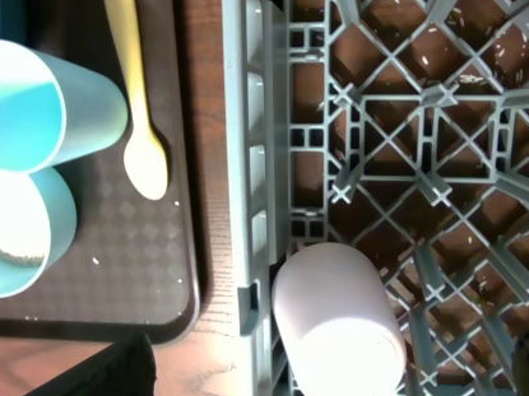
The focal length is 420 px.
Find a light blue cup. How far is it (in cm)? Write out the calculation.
Location: (36, 108)
Opposite edges: (12, 171), (52, 56)
Size in pixels = sqrt((52 - 12)**2 + (171 - 56)**2) = 122 px
True size ~ 7.5 cm
Depth = focal length * true size / size in pixels = 420 * 7.5 / 122 = 25.8 cm
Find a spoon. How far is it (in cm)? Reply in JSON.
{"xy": [145, 159], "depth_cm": 31.8}
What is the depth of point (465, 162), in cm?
28.8
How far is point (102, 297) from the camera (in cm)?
35.8
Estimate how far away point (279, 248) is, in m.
0.284
